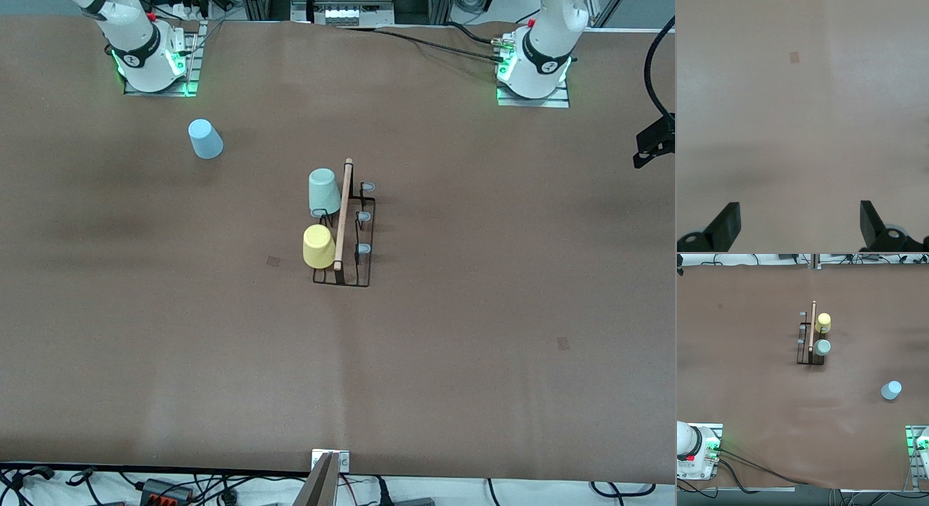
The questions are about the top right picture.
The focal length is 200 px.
How long would a straight line from pixel (915, 19) to pixel (734, 31) be? (Unit: centimetres) Return JSON. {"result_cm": 49.8}
What is the depth value of pixel (714, 100)? (Unit: centimetres) Return JSON. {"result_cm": 57.9}
Estimate how far from the lens pixel (928, 100) is. (Unit: centimetres) Return JSON. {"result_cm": 56.8}
Next: pixel (714, 242) or pixel (914, 100), which is closer to the camera? Return JSON. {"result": "pixel (714, 242)"}
Checking: how far is pixel (750, 73) from my camera right now? (Unit: centimetres) Return JSON. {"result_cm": 56.9}
For this image, determine the depth of pixel (915, 19). (Unit: centimetres) Return JSON. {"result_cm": 54.4}
What distance is pixel (734, 31) from the camera at? (Unit: centimetres) Return JSON. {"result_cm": 55.7}
What's the spatial distance between pixel (750, 73) and pixel (714, 242)? (Unit: centimetres) Return JSON. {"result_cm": 50.7}
